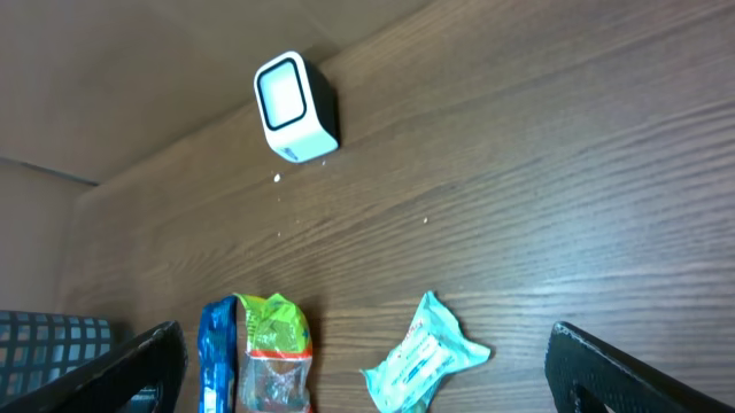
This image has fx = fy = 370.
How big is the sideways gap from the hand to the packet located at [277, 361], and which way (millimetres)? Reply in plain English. The left/right displacement of the packet located at [277, 361] relative to the tool tip is 102 millimetres left.
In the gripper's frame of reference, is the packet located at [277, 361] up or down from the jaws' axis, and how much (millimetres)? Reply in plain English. The up/down move of the end effector in its own frame that lines it up with the packet located at [277, 361] is 273 millimetres down.
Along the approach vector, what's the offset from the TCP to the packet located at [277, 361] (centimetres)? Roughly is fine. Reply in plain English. The forward distance from the fingertips along the tool axis to the packet located at [277, 361] is 24 centimetres.
